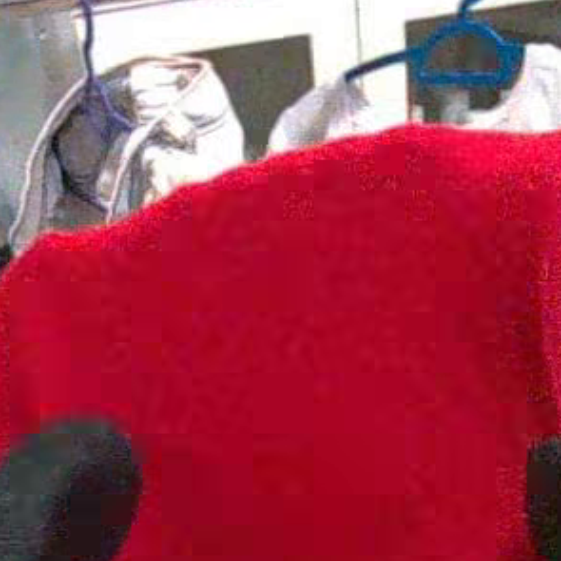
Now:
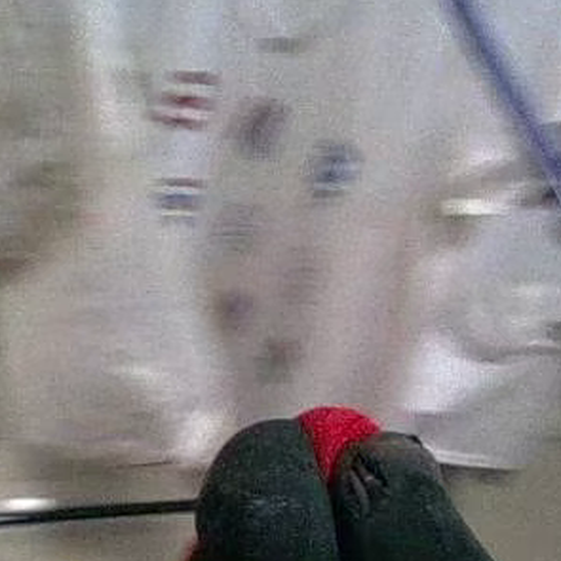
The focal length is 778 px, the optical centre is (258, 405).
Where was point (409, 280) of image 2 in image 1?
out of view
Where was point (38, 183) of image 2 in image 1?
hidden
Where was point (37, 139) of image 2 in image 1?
hidden
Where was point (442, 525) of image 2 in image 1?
on the gripper
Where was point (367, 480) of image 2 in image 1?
on the gripper
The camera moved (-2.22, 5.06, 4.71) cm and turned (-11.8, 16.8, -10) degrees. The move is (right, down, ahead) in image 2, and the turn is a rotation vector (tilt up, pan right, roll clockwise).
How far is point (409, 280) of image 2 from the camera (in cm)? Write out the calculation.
Same point in image 1: out of view, so can't triangulate
Depth by eye ≈ 64.7 cm
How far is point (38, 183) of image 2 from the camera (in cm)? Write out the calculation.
Same point in image 1: hidden, so can't triangulate
Depth by eye ≈ 44.7 cm
